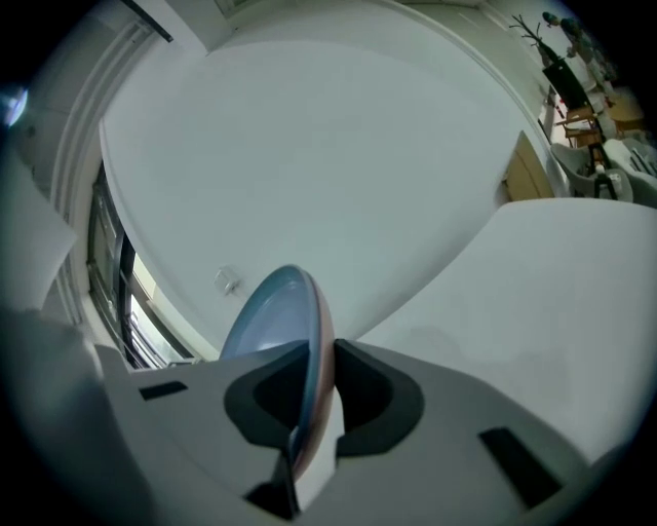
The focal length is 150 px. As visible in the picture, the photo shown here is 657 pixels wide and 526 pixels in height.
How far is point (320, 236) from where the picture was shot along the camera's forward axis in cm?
49.8

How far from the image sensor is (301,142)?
16.98 inches

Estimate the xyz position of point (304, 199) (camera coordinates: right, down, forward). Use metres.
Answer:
(-0.089, -0.210, 0.474)

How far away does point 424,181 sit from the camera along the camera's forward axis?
0.448 meters

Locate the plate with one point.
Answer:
(278,330)

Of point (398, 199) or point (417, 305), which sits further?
point (398, 199)

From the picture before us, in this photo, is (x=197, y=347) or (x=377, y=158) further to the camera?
(x=197, y=347)

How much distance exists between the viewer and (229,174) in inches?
17.90

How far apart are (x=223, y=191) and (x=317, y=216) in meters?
0.371

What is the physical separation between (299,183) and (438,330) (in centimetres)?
55.9

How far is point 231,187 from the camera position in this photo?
0.466 meters

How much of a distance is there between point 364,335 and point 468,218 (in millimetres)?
585

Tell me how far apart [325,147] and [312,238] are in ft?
1.015

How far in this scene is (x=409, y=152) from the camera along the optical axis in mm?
429

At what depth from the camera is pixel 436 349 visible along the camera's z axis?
0.254 meters

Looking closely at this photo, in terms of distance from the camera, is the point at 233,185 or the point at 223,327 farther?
the point at 223,327

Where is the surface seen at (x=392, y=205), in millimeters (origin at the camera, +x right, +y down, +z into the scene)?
(199, -193, 470)

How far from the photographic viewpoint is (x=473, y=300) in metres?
0.253
